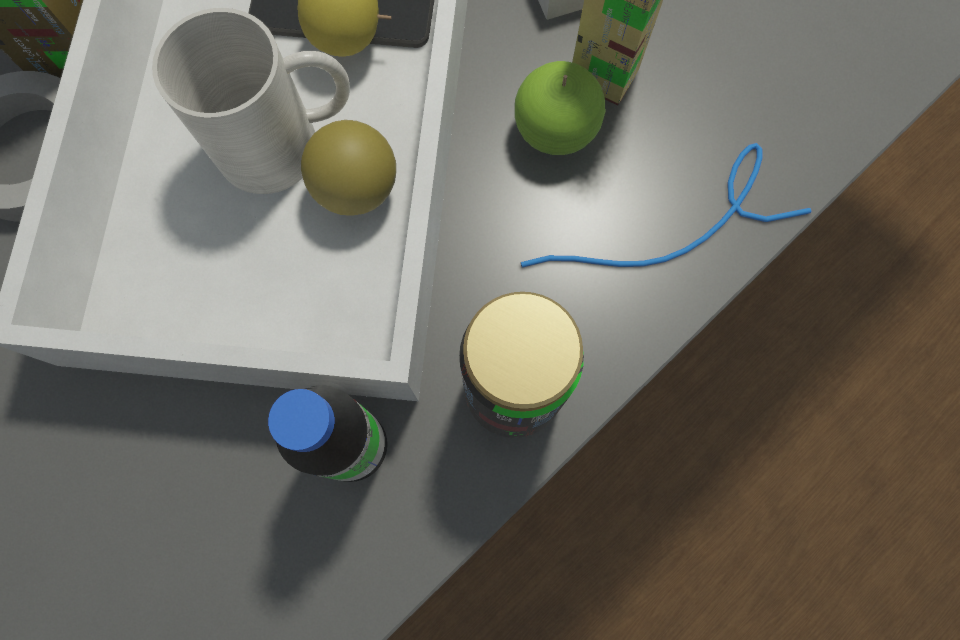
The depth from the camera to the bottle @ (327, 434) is 35.7 cm.
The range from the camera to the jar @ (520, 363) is 37.4 cm.
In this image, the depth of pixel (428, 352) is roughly 51.1 cm.
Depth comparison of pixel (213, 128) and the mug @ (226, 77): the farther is the mug @ (226, 77).
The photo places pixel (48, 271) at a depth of 47.2 cm.
